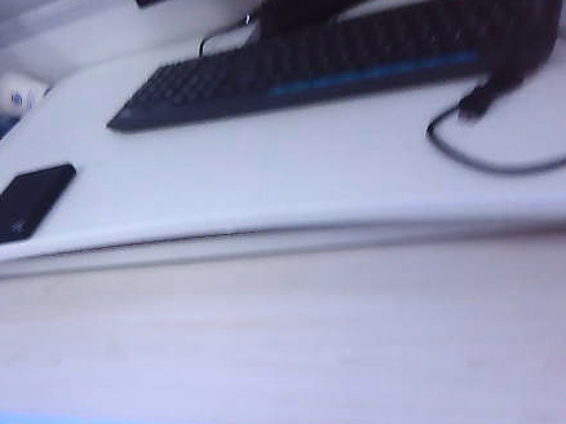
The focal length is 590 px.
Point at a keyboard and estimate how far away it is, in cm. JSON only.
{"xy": [486, 29], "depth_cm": 46.6}
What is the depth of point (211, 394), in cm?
39.9
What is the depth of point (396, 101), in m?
0.477
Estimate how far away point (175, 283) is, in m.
0.510
